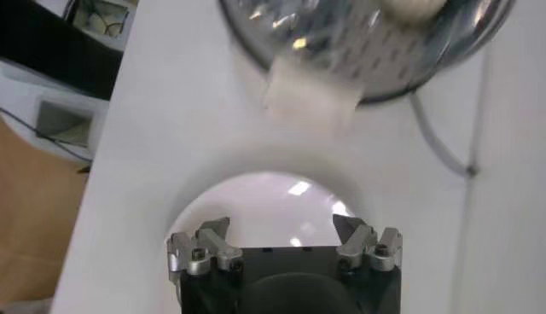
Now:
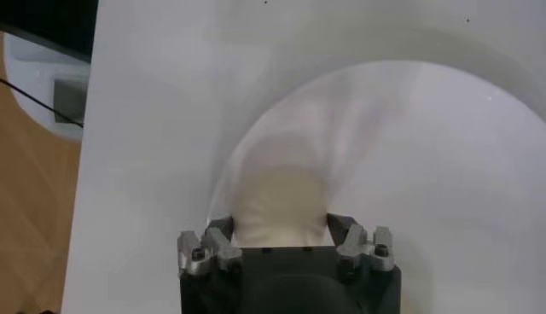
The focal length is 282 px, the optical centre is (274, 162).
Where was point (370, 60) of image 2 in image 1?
[272, 165]
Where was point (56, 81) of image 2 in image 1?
[43, 102]
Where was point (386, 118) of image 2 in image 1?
[274, 202]
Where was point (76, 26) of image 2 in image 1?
[72, 66]
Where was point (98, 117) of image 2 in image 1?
[98, 179]
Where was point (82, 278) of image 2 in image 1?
[71, 282]
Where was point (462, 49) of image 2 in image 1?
[325, 165]
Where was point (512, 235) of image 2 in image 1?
hidden
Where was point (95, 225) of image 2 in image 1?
[86, 248]
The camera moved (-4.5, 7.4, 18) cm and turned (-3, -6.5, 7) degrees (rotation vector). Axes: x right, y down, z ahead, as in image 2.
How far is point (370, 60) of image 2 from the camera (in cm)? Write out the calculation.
In image 1: (272, 165)
Lens distortion: small
Corrected for the turn = (272, 165) rotated by (3, 6.5, -7) degrees = (304, 148)
Parallax in y = 148 - 60 = 88 px
Pixels from centre = 148 - 162 = -14 px
Depth = (focal length × move down - pixels from centre × move ahead) / parallax = (282 × 7.4 - (-14) × 18) / 88 = (2086.8 - (-252)) / 88 = 2338.8 / 88 = 26.6 cm
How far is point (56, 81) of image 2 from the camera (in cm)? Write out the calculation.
In image 1: (43, 102)
Lens distortion: small
Corrected for the turn = (43, 102) rotated by (3, 6.5, -7) degrees = (84, 117)
Parallax in y = 117 - 81 = 36 px
Pixels from centre = 117 - 162 = -45 px
Depth = (focal length × move down - pixels from centre × move ahead) / parallax = (282 × 7.4 - (-45) × 18) / 36 = (2086.8 - (-810)) / 36 = 2896.8 / 36 = 80.5 cm
